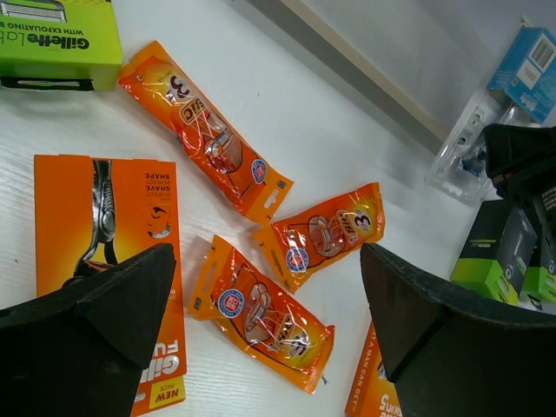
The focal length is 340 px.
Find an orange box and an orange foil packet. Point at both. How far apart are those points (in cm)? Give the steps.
Orange box: pixel (102, 210), depth ≈ 25.0 cm
Orange foil packet: pixel (300, 245), depth ≈ 35.5 cm
Gap in the image plane ≈ 15.6 cm
Depth gap = 35.5 − 25.0 = 10.5 cm
Distance = √(gap in the image plane² + depth gap²) = √(15.6² + 10.5²) = 18.8 cm
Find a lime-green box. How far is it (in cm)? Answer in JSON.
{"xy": [61, 43], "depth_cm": 22.2}
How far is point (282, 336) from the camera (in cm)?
34.1
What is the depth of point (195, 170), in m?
0.319
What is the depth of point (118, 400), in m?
0.100
